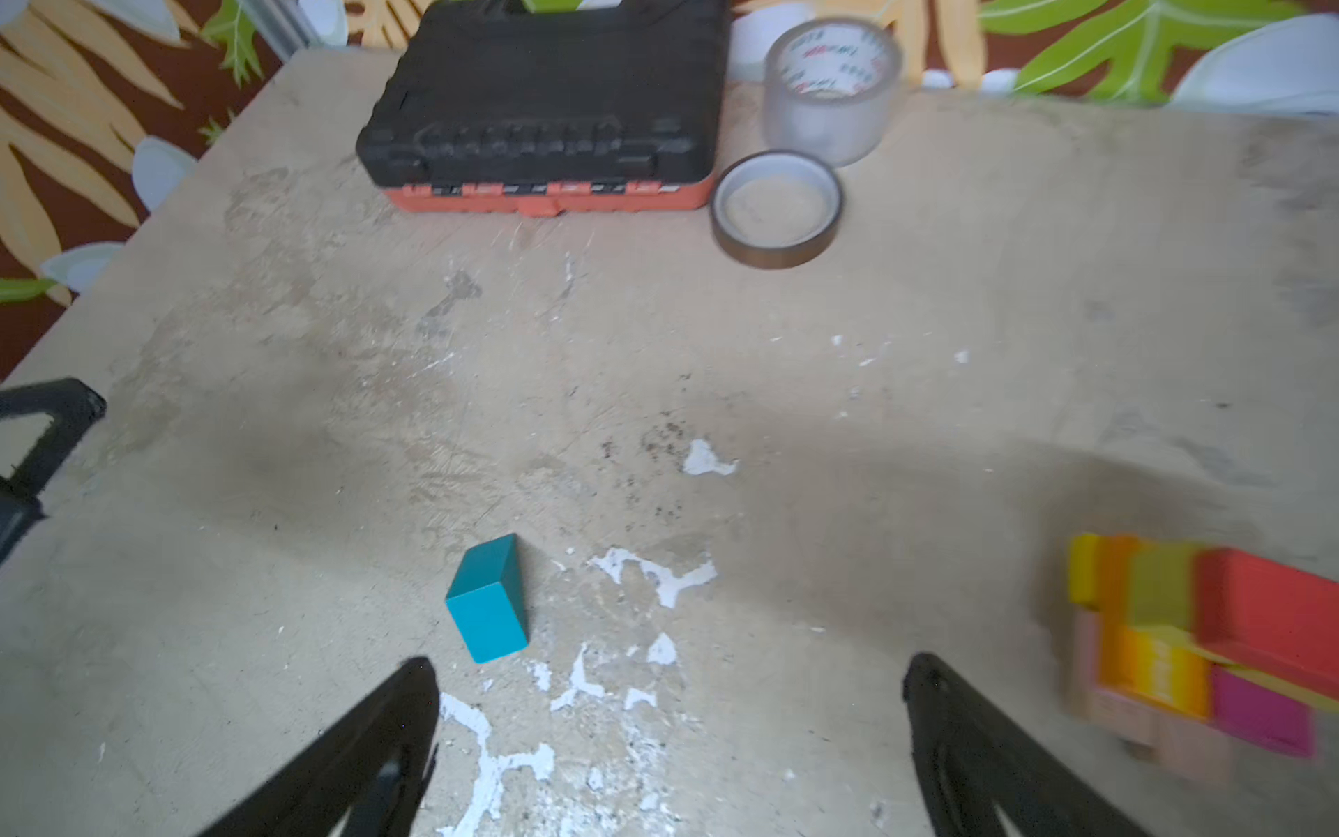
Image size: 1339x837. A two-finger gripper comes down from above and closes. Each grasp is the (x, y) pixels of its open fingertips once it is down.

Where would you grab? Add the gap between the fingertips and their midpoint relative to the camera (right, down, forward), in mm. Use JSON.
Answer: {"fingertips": [[438, 604], [547, 585]], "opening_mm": 61, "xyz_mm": [-95, 90, 254]}

